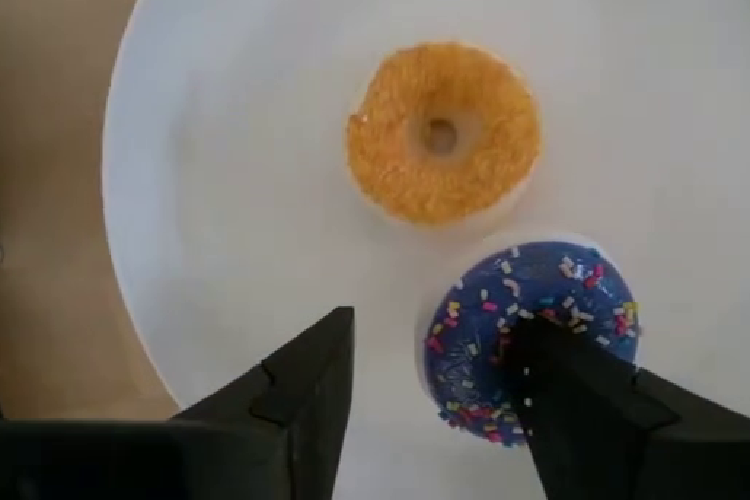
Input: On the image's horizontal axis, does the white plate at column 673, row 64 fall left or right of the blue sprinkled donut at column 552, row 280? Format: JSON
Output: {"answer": "right"}
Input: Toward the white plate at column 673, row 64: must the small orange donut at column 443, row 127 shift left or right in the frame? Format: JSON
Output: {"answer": "right"}
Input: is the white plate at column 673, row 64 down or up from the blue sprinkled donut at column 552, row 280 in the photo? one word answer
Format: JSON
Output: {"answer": "up"}
